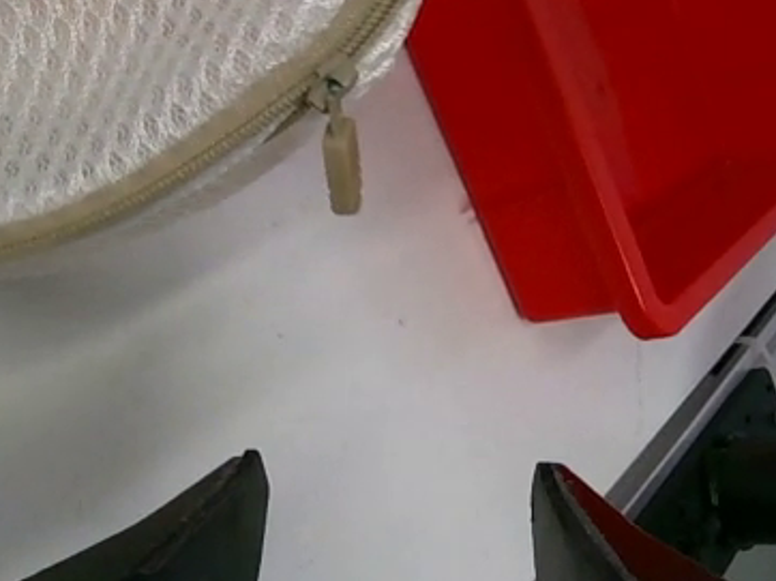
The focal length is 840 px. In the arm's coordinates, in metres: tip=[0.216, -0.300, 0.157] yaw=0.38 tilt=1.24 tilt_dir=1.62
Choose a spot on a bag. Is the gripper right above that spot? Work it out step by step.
Bag: at (16, 54)
Spot straight below the gripper: (80, 507)
Gap right in the image ≈ -0.067 m
Gap up in the image ≈ 0.060 m
Image right, in the arm's axes = (cos(yaw), sin(yaw)) = (cos(0.38), sin(0.38)) = (0.929, 0.371)
Image up, in the arm's axes = (-sin(yaw), cos(yaw)) = (-0.371, 0.929)
Move = gap right × image right + gap up × image up = -0.067 × (0.929, 0.371) + 0.060 × (-0.371, 0.929) = (-0.085, 0.031) m
Goal = tip + move = (0.216, -0.300) + (-0.085, 0.031) = (0.131, -0.269) m
Distance to move = √((-0.085)² + 0.031²) = 0.090 m
Lined up (within 0.02 m)? 0.090 ≥ 0.02, so no
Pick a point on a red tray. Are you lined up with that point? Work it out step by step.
Red tray: at (620, 61)
Spot straight below the gripper: (80, 507)
Gap right in the image ≈ 0.279 m
Gap up in the image ≈ 0.275 m
Image right, in the arm's axes = (cos(yaw), sin(yaw)) = (cos(0.38), sin(0.38)) = (0.929, 0.371)
Image up, in the arm's axes = (-sin(yaw), cos(yaw)) = (-0.371, 0.929)
Move = gap right × image right + gap up × image up = 0.279 × (0.929, 0.371) + 0.275 × (-0.371, 0.929) = (0.157, 0.359) m
Goal = tip + move = (0.216, -0.300) + (0.157, 0.359) = (0.373, 0.059) m
Distance to move = √(0.157² + 0.359²) = 0.392 m
Lined up (within 0.02 m)? 0.392 ≥ 0.02, so no
